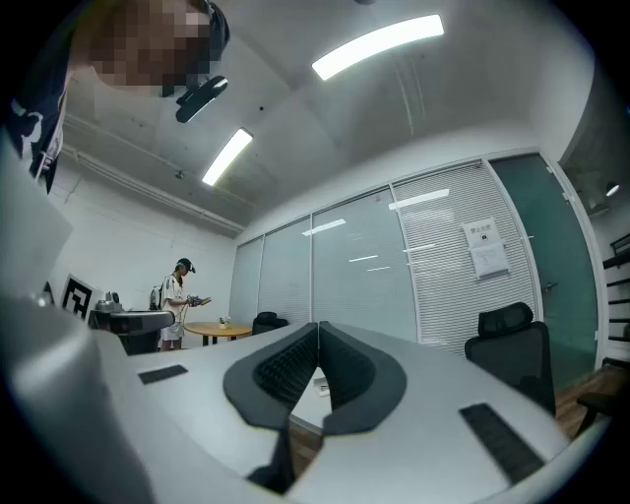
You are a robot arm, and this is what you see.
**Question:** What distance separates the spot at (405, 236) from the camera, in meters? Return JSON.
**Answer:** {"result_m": 1.25}

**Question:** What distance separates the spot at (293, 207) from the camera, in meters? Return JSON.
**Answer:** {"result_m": 2.35}

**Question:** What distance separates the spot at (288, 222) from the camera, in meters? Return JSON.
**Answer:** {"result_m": 2.27}

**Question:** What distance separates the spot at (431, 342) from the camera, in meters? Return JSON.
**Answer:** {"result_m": 0.89}

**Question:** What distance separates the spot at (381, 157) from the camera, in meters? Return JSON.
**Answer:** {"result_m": 1.62}

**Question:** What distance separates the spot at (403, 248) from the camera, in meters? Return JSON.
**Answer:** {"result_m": 1.25}

